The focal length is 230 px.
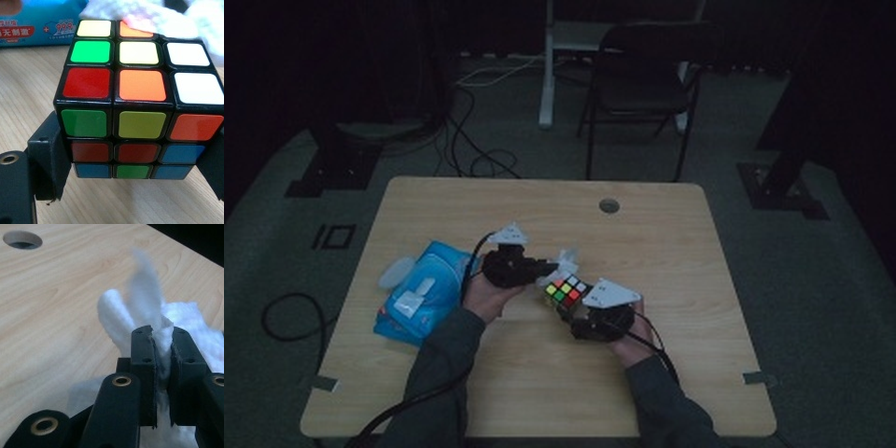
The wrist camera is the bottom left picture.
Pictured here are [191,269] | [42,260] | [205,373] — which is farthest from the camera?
[191,269]

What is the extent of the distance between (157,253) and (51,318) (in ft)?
0.794

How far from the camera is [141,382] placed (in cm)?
7.7

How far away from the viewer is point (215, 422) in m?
0.057

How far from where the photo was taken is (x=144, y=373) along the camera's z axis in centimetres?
7.7

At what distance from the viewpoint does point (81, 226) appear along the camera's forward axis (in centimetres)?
39.7

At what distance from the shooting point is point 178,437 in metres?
0.087

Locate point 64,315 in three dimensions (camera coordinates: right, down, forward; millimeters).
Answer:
(-51, -22, 254)

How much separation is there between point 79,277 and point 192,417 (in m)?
0.259

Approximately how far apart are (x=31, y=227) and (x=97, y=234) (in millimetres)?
102

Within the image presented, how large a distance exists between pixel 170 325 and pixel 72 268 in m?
0.240

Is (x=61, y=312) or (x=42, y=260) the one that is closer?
(x=61, y=312)

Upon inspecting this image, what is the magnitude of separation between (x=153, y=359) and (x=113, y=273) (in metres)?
0.266

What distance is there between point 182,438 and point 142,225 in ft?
1.509

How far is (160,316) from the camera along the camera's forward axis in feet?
0.353

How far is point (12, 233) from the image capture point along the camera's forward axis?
13.38 inches

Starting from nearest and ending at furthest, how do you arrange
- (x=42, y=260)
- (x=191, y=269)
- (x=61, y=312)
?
(x=61, y=312) < (x=42, y=260) < (x=191, y=269)

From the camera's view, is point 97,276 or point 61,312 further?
point 97,276

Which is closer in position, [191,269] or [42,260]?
[42,260]

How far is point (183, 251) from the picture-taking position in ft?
1.398

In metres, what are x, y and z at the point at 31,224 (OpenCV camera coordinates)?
(-0.122, -0.172, 0.365)

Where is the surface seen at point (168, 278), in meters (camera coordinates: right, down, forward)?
(0.088, -0.089, 0.349)

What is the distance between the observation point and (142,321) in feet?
0.369
